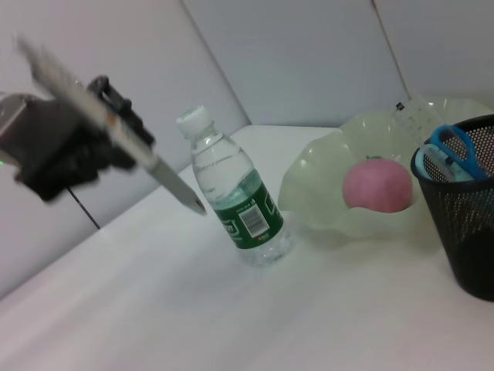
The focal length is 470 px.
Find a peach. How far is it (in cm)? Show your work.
Pixel: (376, 186)
Opposite edges: (344, 182), (412, 188)
Apparent span = sqrt((412 - 344)^2 + (188 - 182)^2) = 68 px
Physical span ≈ 6.3 cm
Distance = focal length * physical span / apparent span = 470 * 6.3 / 68 = 43.5 cm
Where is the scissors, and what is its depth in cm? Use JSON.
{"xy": [457, 148], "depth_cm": 33.7}
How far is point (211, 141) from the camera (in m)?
0.447
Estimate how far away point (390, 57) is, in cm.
57.4
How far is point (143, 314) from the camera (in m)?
0.527
